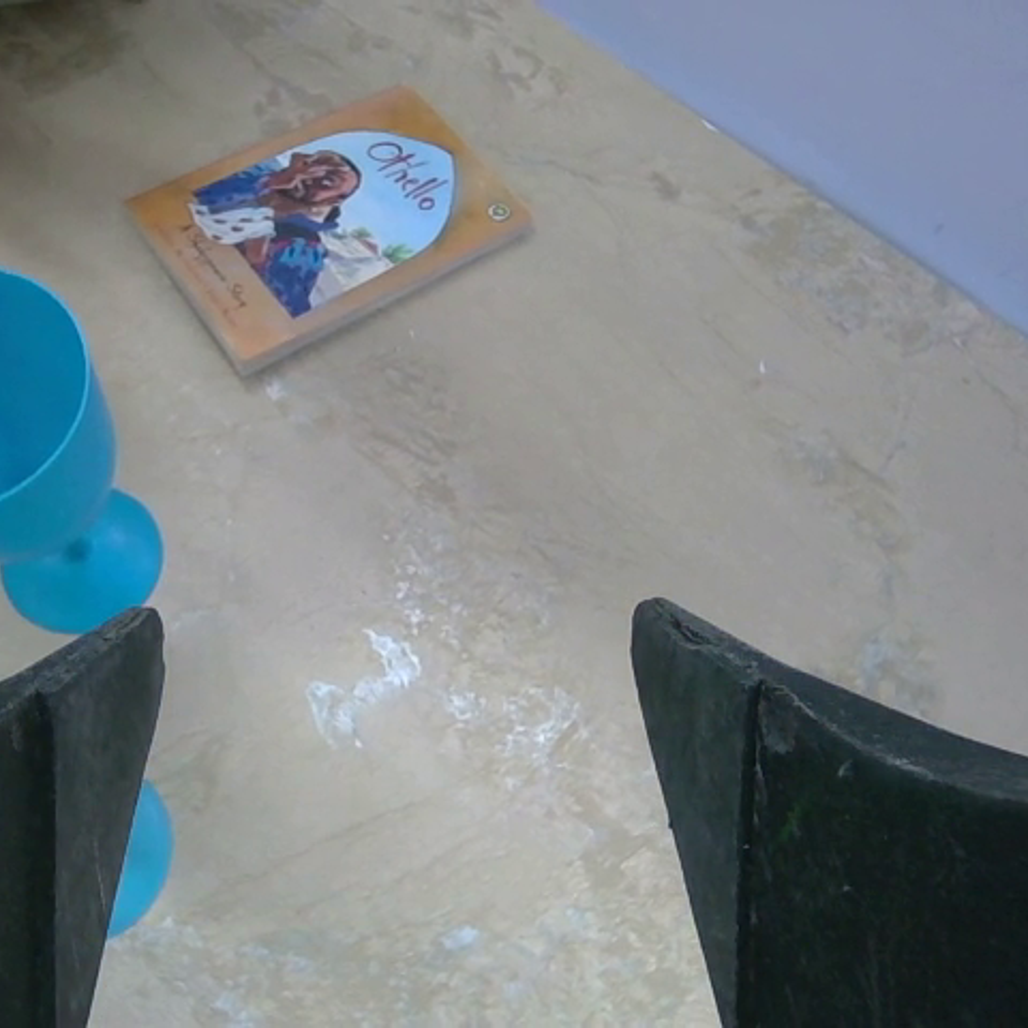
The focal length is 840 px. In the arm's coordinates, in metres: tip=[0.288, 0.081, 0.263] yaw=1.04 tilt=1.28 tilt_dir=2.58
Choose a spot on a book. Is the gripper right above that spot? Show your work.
Book: at (307, 230)
Where the gripper would land: (323, 766)
Error right in the image ~ -0.019 m
Error up in the image ~ 0.291 m
Image right, in the arm's axes = (cos(yaw), sin(yaw)) = (cos(1.04), sin(1.04)) = (0.506, 0.862)
Image up, in the arm's axes = (-sin(yaw), cos(yaw)) = (-0.862, 0.506)
Move = error right * image right + error up * image up = -0.019 * (0.506, 0.862) + 0.291 * (-0.862, 0.506) = (-0.260, 0.131) m
Goal = tip + move = (0.288, 0.081) + (-0.260, 0.131) = (0.028, 0.212) m
Distance to move = sqrt((-0.260)**2 + 0.131**2) = 0.291 m
Lined up (within 0.02 m)? 0.291 >= 0.02, so no
